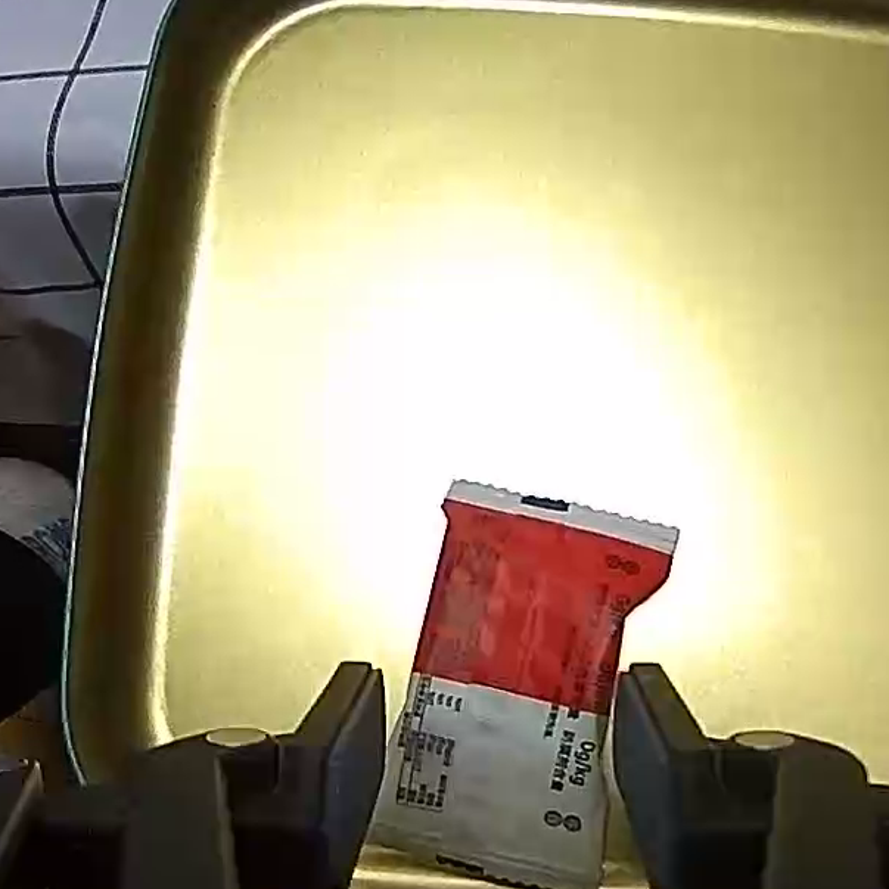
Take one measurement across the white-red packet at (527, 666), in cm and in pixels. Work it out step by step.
True size ≈ 7.6 cm
Edge pixels: (480, 871), (565, 504)
Size in the image = √((565 - 480)² + (871 - 504)²) = 377 px
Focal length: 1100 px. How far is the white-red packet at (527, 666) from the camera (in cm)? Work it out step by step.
Distance from the camera = focal length × true size / size in the image = 1100 × 7.6 / 377 = 22.2 cm
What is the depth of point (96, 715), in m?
0.202
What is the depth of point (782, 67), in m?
0.244
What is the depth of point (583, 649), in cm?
20.9
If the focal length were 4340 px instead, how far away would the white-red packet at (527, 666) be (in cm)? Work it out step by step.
Distance from the camera = focal length × true size / size in the image = 4340 × 7.6 / 377 = 87.5 cm
